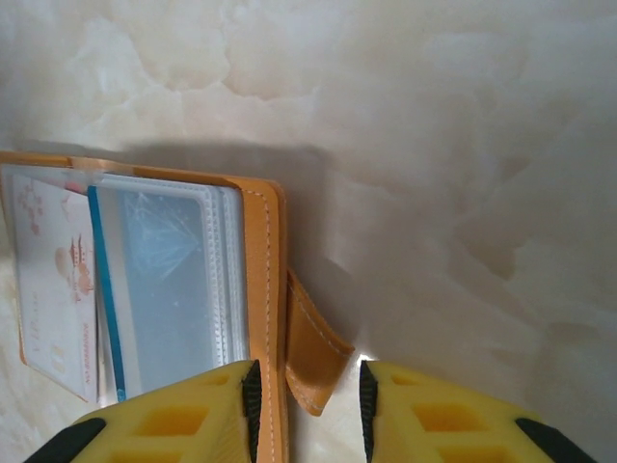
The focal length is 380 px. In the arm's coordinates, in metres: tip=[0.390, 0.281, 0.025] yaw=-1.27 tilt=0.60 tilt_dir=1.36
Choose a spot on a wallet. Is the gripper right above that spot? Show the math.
Wallet: at (301, 354)
Spot straight below the gripper: (321, 369)
Offset right in the image ≈ -0.005 m
Offset up in the image ≈ 0.004 m
Image right, in the arm's axes = (cos(yaw), sin(yaw)) = (cos(-1.27), sin(-1.27)) = (0.296, -0.955)
Image up, in the arm's axes = (-sin(yaw), cos(yaw)) = (0.955, 0.296)
Move = offset right * image right + offset up * image up = -0.005 * (0.296, -0.955) + 0.004 * (0.955, 0.296) = (0.002, 0.006) m
Target = tip + move = (0.390, 0.281) + (0.002, 0.006) = (0.392, 0.287) m
Distance to move = sqrt(0.002^2 + 0.006^2) = 0.006 m
Lined up (within 0.02 m)? 0.006 < 0.02, so yes
